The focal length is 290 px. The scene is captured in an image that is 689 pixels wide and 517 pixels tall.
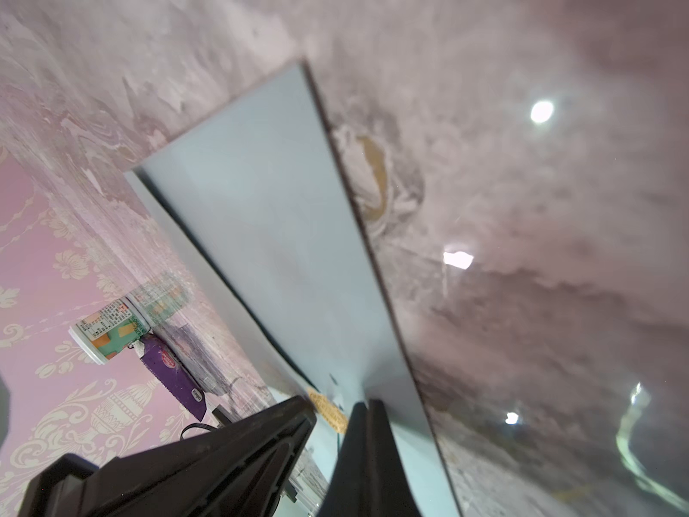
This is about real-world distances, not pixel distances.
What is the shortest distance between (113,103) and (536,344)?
0.470 feet

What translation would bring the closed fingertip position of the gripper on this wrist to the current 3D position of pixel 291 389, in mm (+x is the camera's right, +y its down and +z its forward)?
(-34, 14, 57)

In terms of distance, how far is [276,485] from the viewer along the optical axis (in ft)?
0.440

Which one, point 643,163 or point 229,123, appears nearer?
point 643,163

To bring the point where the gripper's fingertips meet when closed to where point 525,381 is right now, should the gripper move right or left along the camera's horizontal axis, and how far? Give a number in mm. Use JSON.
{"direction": "right", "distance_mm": 26}

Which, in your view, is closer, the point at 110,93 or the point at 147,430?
the point at 110,93

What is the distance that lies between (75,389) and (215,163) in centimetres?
71.4

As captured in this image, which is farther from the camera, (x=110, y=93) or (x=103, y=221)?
(x=103, y=221)

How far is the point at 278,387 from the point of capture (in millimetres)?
169

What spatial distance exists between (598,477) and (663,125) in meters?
0.060

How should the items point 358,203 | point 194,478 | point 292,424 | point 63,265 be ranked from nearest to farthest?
point 358,203 → point 194,478 → point 292,424 → point 63,265

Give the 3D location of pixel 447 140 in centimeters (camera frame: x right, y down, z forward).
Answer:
(1.4, -1.5, 3.9)

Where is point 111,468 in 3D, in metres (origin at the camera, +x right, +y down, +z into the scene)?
(-0.087, 0.074, 0.118)

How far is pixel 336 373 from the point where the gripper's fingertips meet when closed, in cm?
1.7

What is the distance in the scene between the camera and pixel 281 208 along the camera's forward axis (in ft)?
0.240

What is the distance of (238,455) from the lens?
119 mm

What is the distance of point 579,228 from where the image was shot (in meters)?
0.034

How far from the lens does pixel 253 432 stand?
12.6cm

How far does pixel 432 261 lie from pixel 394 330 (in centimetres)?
2.5

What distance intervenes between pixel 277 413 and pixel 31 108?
0.233 metres

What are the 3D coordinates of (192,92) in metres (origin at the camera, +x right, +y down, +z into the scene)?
(-0.036, -0.037, 0.072)

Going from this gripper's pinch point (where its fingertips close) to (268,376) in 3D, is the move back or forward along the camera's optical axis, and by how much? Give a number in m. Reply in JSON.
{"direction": "forward", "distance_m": 0.078}

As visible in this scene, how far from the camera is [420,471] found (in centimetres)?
10.3

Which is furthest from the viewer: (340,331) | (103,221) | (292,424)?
(103,221)

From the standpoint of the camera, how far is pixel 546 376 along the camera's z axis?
0.048 meters

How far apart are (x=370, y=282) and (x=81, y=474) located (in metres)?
0.166

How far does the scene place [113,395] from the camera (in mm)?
620
